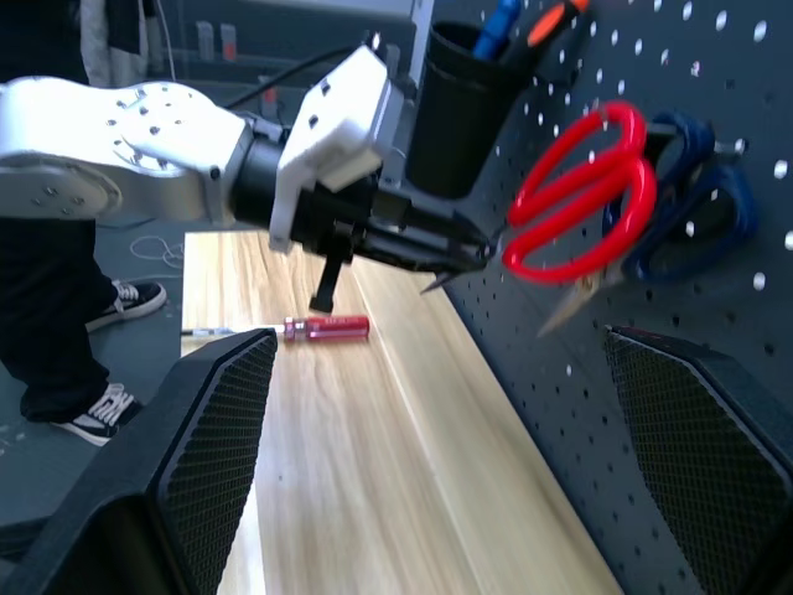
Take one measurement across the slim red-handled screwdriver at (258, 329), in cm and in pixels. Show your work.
Actual span ≈ 17.7 cm
Endpoints: (181, 332), (368, 327)
Span in the image = √((368 - 181)² + (332 - 327)²) = 187 px
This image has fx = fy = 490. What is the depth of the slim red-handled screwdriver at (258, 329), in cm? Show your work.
Depth = focal length · actual span / span in the image = 490 · 17.7 / 187 = 46.4 cm
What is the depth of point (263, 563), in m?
0.311
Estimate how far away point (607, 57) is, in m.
0.298
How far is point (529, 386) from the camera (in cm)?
42.1
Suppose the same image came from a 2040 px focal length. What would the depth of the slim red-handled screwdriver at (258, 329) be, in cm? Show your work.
Depth = focal length · actual span / span in the image = 2040 · 17.7 / 187 = 193.1 cm
